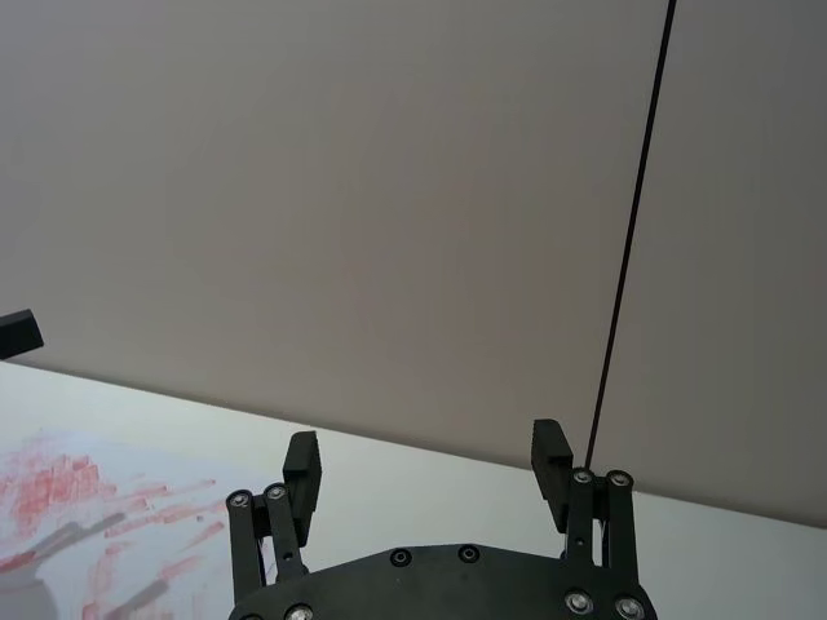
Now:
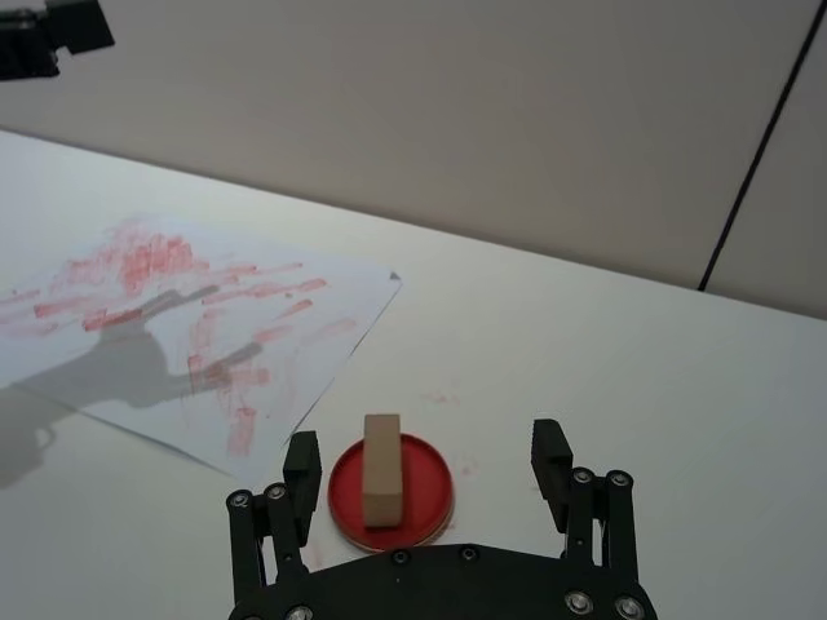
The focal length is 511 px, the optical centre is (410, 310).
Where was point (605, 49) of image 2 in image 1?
[475, 291]
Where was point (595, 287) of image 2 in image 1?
[494, 485]
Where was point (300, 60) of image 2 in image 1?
[218, 289]
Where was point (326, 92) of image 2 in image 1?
[241, 315]
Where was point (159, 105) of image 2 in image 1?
[78, 321]
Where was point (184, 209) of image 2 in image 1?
[94, 424]
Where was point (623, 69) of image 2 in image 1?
[492, 305]
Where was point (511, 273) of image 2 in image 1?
[417, 475]
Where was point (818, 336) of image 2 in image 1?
[686, 519]
